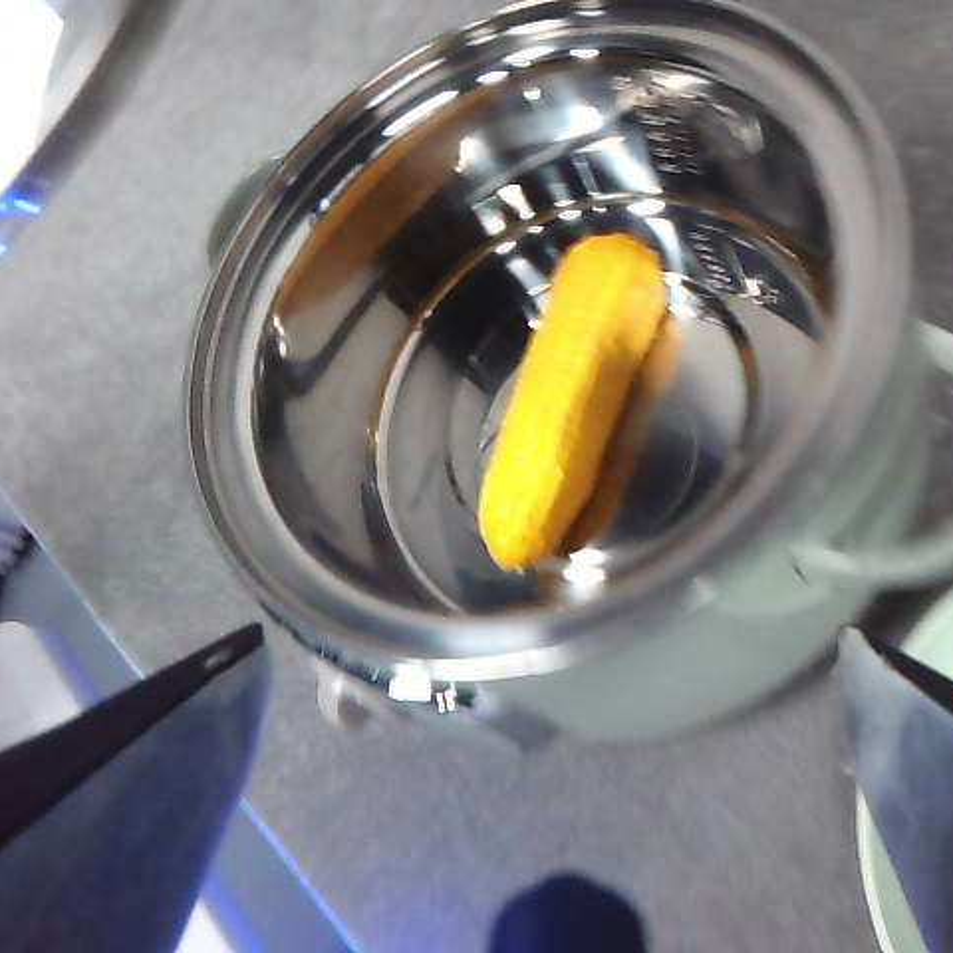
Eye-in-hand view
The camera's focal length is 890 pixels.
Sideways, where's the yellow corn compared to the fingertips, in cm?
I'd say 0.6 centimetres to the right.
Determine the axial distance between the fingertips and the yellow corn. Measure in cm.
Looks like 18.4 centimetres.
